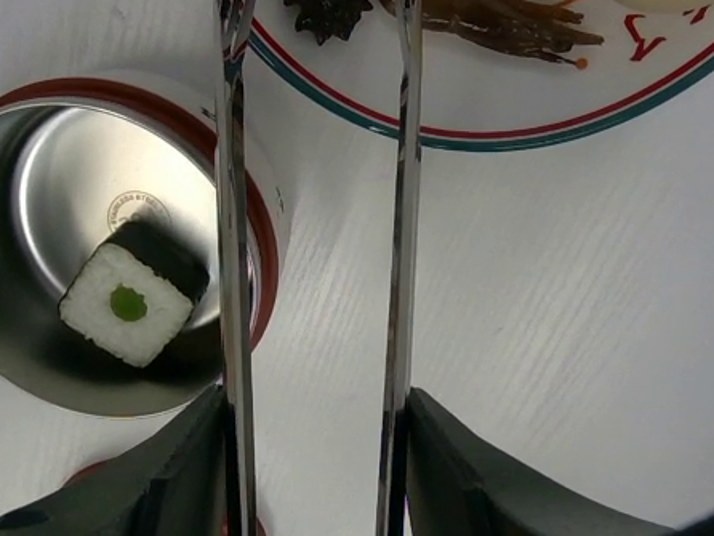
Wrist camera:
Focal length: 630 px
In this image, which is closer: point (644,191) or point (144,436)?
Looks like point (644,191).
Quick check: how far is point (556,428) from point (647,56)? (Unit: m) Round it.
Best guess: 0.15 m.
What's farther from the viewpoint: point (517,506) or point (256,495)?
The farther one is point (256,495).
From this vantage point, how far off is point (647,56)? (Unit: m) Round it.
About 0.20 m from the camera.
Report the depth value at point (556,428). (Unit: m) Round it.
Estimated at 0.28 m.
